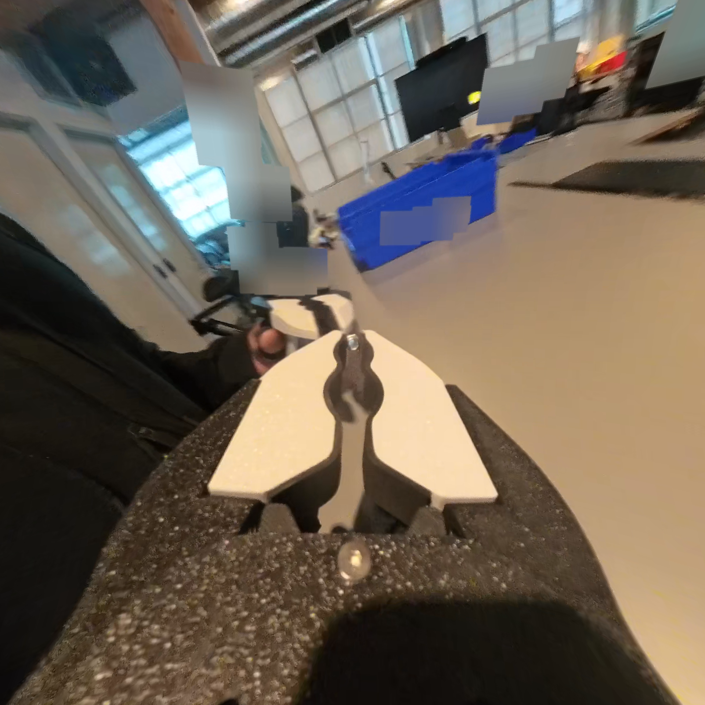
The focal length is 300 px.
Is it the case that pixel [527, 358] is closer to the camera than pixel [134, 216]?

yes

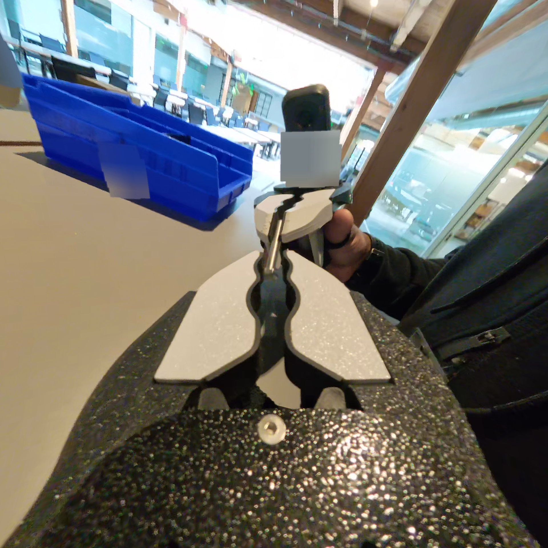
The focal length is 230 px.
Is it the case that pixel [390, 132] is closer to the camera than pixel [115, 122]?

no

